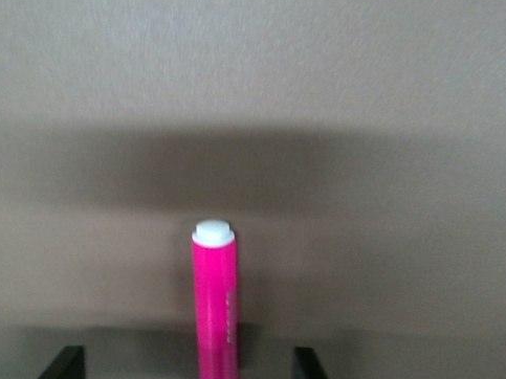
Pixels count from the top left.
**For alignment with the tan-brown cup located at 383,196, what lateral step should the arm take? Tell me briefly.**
This image doesn't seem to have a tan-brown cup in it.

